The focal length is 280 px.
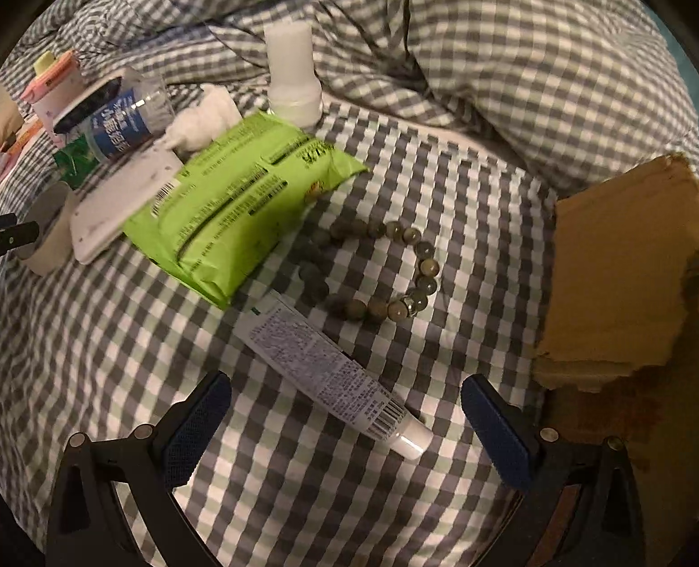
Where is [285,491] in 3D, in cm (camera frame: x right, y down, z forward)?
(-3.3, 10.7, 11.1)

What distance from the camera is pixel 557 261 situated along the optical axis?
12.6cm

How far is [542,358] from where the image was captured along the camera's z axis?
0.104 metres

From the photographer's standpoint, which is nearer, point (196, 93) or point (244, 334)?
point (244, 334)

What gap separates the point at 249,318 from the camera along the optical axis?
14.1 cm

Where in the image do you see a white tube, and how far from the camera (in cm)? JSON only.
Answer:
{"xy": [312, 356], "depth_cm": 13.7}

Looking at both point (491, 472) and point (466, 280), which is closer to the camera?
point (491, 472)

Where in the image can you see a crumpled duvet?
(505, 59)

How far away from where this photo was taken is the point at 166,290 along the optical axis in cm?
14.4

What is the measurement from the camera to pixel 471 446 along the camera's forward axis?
0.127 metres

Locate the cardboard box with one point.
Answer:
(618, 279)

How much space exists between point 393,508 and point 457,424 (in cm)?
6.0

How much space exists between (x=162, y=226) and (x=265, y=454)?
13.5cm

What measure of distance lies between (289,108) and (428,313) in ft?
0.582

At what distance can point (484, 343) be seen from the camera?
153mm

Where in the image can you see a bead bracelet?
[384, 271]

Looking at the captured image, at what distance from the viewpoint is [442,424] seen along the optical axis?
0.133 meters

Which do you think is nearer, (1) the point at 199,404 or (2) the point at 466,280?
(1) the point at 199,404

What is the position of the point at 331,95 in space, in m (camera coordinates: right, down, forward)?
(-0.017, -0.186, 0.228)

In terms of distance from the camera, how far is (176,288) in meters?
0.145

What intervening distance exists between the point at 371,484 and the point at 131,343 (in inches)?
6.31
